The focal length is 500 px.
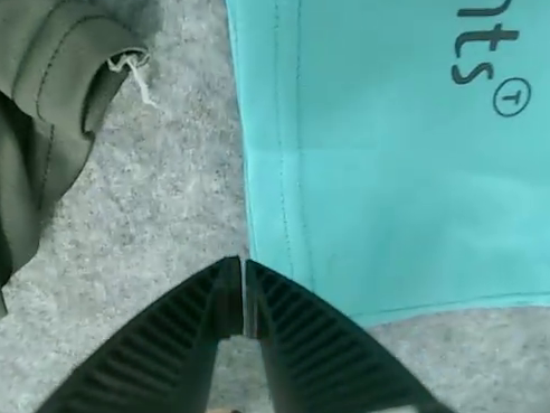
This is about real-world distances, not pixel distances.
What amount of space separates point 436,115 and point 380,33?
33mm

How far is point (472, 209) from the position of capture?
178 mm

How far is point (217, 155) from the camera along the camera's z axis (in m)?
0.169

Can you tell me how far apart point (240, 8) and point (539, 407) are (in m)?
0.227

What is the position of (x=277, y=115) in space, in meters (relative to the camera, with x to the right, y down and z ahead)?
(0.001, -0.029, 0.158)

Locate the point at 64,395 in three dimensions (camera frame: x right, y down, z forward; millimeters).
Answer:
(-35, 31, 85)

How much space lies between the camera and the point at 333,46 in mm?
148

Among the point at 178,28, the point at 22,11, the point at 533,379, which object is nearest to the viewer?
the point at 22,11

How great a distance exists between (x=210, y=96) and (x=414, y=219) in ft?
0.262

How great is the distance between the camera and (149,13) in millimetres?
143

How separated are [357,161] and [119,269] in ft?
0.329

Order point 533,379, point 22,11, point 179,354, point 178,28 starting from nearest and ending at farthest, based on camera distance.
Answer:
point 179,354 < point 22,11 < point 178,28 < point 533,379

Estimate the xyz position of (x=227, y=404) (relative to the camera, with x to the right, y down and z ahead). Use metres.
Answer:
(-0.022, 0.093, 0.243)

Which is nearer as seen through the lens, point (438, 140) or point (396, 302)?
point (438, 140)

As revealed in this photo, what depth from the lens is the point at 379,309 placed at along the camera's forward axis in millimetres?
189

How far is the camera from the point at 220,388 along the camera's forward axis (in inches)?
9.30

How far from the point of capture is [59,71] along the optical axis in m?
0.128

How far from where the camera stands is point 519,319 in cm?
21.2

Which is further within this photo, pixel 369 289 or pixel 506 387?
pixel 506 387

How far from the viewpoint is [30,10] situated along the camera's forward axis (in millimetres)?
123

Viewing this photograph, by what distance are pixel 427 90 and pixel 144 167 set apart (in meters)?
0.096

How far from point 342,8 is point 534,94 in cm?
6.6

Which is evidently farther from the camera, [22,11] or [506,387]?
[506,387]
